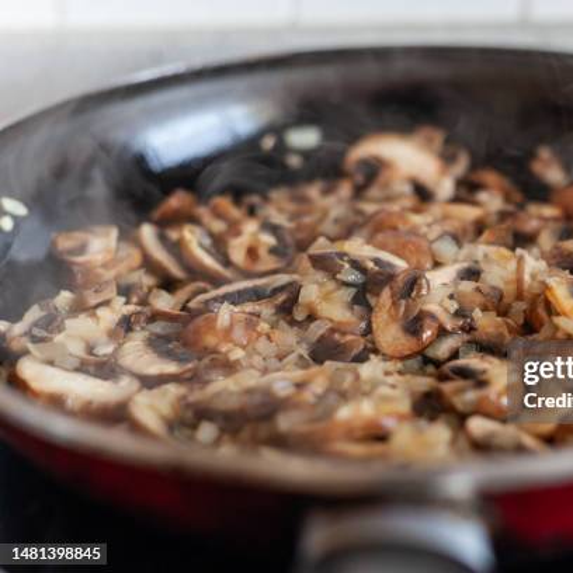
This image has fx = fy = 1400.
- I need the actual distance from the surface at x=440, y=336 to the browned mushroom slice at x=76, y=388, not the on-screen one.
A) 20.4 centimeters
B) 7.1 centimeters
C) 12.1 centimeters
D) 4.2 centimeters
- C)
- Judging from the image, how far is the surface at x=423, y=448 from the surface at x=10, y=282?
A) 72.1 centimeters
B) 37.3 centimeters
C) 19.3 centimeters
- C)
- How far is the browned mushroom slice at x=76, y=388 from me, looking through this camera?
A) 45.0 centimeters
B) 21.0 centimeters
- A)
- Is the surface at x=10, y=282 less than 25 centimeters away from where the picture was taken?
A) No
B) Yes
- A)
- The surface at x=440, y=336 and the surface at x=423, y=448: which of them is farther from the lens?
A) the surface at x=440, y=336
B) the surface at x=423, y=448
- A)
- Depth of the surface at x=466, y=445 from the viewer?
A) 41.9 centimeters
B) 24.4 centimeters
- A)
